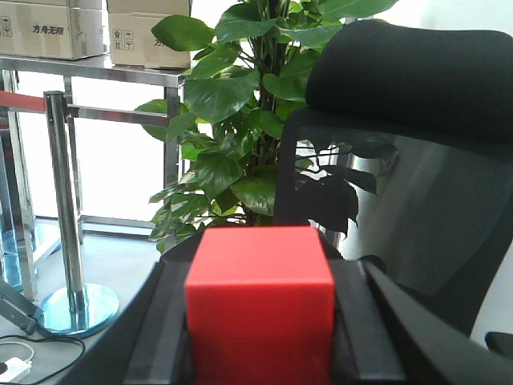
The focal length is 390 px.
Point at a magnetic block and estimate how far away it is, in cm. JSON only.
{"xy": [260, 286], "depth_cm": 7.7}
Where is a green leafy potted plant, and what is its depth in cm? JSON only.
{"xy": [246, 82], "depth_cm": 101.5}
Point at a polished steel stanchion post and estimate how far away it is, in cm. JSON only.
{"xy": [81, 308], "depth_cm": 150.9}
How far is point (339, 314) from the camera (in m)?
0.081
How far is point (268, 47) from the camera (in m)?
1.246
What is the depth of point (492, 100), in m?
0.685
